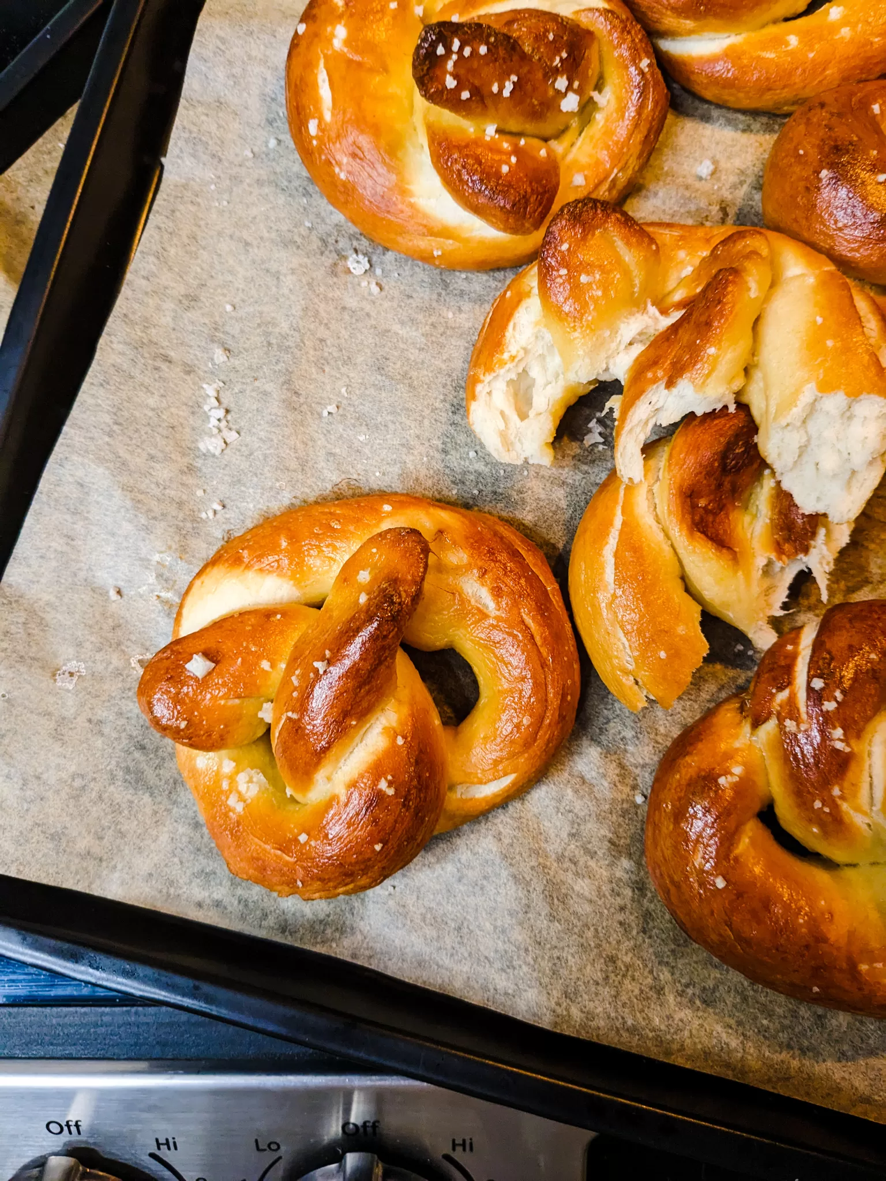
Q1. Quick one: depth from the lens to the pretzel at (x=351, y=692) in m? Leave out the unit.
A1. 0.253

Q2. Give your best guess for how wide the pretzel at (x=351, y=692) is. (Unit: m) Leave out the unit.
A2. 0.105

